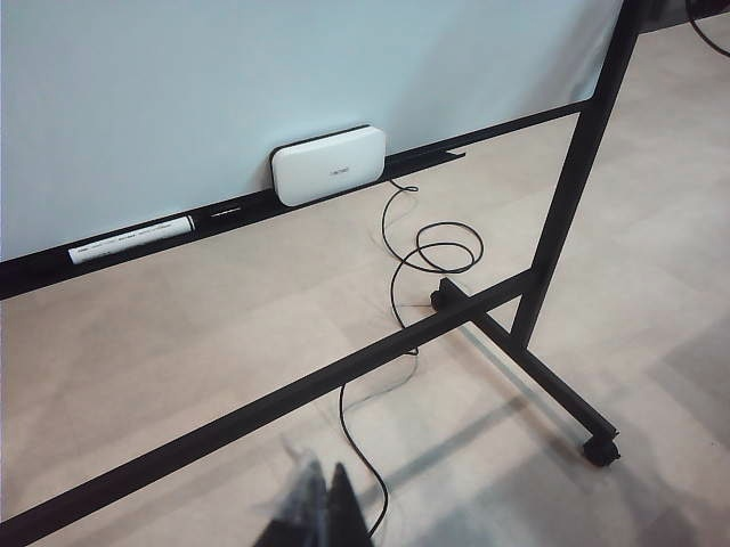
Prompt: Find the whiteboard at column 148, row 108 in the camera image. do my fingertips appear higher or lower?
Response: The fingertips are lower in the camera image.

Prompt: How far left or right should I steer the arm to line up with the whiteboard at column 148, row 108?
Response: I'd say 184 millimeters to the left.

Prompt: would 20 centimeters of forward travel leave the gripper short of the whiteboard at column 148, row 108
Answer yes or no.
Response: Yes

